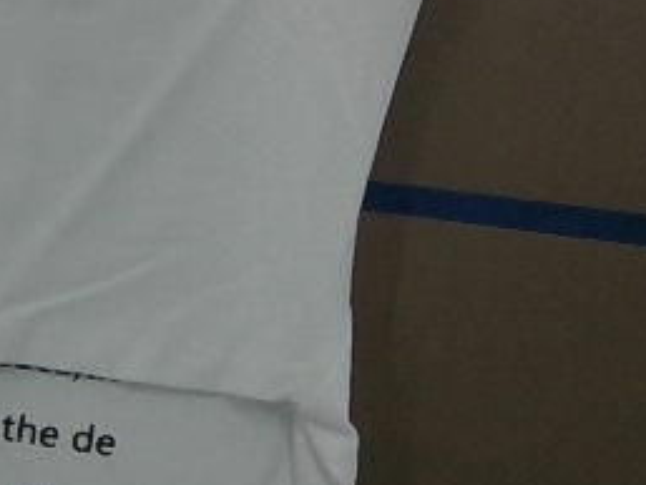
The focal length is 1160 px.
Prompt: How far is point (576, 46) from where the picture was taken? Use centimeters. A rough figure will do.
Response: Maybe 37 centimeters.

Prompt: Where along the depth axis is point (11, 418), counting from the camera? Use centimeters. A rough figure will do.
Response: Its depth is about 37 centimeters.

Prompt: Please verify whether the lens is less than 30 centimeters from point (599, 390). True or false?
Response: false

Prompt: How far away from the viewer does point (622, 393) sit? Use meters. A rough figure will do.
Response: Roughly 0.37 meters.

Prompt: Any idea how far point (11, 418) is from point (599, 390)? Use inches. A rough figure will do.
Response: Estimated: 7 inches.

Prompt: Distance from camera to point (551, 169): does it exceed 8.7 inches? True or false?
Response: true

